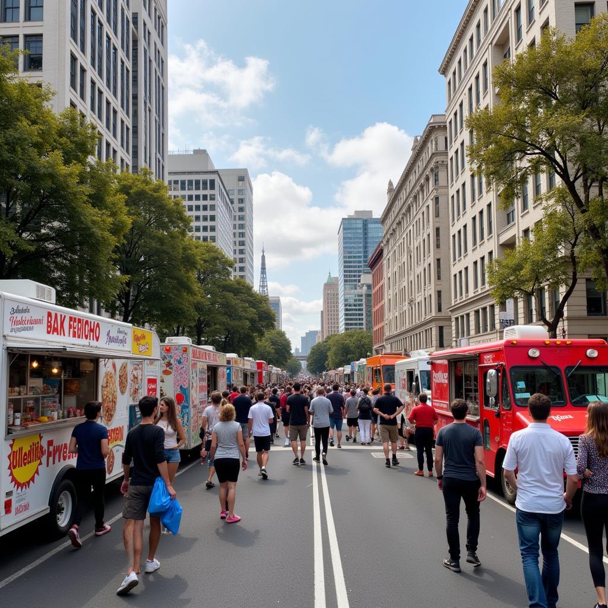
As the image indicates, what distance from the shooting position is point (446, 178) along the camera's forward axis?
2398 inches

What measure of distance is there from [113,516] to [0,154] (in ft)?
33.9

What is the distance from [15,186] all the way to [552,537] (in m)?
16.2

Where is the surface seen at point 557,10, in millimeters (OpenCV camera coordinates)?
(12984, -15019, 29141)

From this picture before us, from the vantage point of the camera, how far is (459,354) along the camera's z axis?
1279 centimetres

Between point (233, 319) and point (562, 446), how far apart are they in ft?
172

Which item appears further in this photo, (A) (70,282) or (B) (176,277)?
(B) (176,277)

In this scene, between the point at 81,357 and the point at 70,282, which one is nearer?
the point at 81,357

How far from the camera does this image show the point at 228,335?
57.1 meters

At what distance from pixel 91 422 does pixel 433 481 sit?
7498mm

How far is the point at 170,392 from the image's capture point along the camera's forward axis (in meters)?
15.0

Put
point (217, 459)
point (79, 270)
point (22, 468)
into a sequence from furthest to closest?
point (79, 270) → point (217, 459) → point (22, 468)

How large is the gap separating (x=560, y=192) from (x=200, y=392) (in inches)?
541

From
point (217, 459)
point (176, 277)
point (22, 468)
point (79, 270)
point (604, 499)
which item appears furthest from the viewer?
point (176, 277)

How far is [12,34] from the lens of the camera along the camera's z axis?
112 feet

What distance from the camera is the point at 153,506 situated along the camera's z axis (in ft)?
19.5

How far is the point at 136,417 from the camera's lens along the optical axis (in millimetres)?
11750

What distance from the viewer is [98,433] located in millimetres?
7668

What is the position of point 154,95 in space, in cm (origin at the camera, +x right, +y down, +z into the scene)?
(-1605, -2234, 6097)

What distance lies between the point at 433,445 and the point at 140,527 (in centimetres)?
1261

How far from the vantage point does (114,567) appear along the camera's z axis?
6566 millimetres

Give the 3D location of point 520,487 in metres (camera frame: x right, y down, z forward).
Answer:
(1.94, 1.65, 5.12)

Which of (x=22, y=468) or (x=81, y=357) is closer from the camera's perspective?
(x=22, y=468)
